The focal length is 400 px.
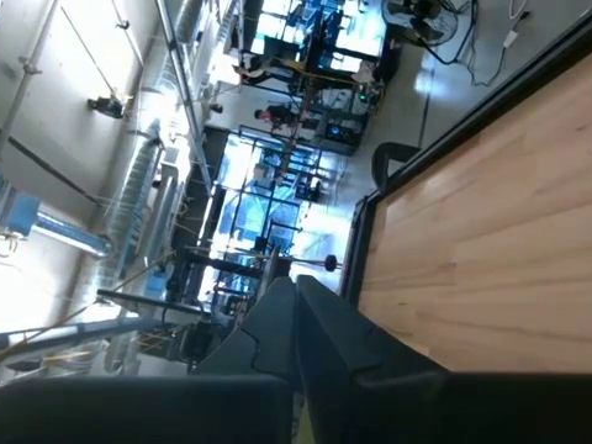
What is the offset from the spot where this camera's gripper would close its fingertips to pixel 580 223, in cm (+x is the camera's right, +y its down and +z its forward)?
(20.4, -1.8, 19.8)

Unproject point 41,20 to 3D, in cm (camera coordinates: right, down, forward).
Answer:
(-181.3, -143.9, 267.6)

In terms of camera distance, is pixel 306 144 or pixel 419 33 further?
pixel 306 144

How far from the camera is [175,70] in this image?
425.1cm

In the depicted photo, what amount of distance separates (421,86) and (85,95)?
9.501ft

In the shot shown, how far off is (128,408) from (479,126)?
51.8cm

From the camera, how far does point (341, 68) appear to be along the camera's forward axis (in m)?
4.386

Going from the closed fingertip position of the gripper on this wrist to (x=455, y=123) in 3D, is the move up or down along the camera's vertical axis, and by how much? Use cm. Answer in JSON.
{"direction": "up", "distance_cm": 14.2}

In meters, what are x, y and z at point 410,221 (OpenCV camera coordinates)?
(0.171, -0.001, 0.629)

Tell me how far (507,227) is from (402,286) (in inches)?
8.83

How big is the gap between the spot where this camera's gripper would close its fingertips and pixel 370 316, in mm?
612

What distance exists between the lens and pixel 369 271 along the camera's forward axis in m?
0.764

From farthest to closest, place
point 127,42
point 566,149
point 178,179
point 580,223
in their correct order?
point 178,179
point 127,42
point 566,149
point 580,223

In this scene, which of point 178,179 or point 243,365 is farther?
point 178,179

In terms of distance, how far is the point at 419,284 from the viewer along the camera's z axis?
53.9 centimetres

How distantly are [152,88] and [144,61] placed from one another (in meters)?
0.316

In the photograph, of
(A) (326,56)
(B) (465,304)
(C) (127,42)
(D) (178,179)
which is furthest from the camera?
(D) (178,179)

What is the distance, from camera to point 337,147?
4.953 m

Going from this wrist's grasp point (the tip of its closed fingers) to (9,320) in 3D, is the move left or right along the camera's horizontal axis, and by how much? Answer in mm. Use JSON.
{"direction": "left", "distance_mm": 2171}

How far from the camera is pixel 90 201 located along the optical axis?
12.370ft

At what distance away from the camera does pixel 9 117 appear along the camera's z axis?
7.809 feet

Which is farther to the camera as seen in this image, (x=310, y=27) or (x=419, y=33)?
(x=310, y=27)

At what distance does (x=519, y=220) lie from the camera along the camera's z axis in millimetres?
374

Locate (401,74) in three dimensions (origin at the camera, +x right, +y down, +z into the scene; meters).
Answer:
(1.041, -1.472, 4.125)

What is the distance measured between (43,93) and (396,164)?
9.952ft

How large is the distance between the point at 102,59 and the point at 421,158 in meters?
3.762

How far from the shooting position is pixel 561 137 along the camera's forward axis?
351 millimetres
